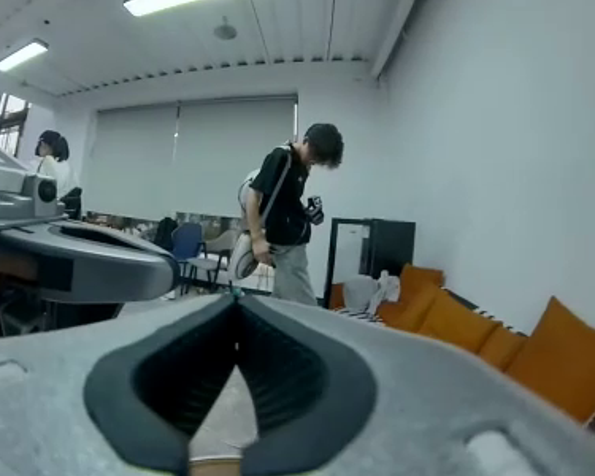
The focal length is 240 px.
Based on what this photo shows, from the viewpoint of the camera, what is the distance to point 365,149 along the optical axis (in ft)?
9.57

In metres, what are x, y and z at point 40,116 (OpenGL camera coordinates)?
(-5.448, 2.346, -2.774)

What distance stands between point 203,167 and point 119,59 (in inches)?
82.34

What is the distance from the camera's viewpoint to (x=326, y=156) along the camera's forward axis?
148.0 cm

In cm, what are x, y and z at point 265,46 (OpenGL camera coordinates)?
(-26.9, 230.6, -232.4)

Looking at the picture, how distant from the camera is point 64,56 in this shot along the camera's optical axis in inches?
65.03

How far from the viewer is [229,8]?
1596mm

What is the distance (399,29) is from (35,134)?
22.234 feet

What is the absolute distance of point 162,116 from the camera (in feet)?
10.09

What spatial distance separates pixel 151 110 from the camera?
3049mm

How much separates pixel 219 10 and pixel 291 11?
739 millimetres

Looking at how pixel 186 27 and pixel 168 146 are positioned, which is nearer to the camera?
pixel 186 27

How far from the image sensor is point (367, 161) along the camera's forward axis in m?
2.93

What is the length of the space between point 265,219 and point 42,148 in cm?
191.5

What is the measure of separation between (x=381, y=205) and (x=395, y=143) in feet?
2.47

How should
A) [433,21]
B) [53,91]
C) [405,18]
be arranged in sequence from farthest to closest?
[53,91], [405,18], [433,21]

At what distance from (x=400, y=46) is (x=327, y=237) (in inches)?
92.45

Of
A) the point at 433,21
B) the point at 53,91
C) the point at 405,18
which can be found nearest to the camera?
the point at 433,21

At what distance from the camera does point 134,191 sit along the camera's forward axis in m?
3.26

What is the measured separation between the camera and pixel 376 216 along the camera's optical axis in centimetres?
299.2

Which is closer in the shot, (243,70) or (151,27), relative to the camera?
(151,27)

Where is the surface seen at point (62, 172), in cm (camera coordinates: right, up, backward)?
(-176.2, 41.0, -121.2)
